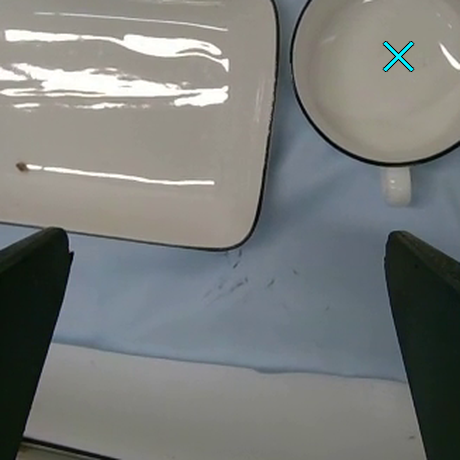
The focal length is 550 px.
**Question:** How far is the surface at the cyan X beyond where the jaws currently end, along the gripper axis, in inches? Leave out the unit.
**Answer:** 6.7

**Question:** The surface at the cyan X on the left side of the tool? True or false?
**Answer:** false

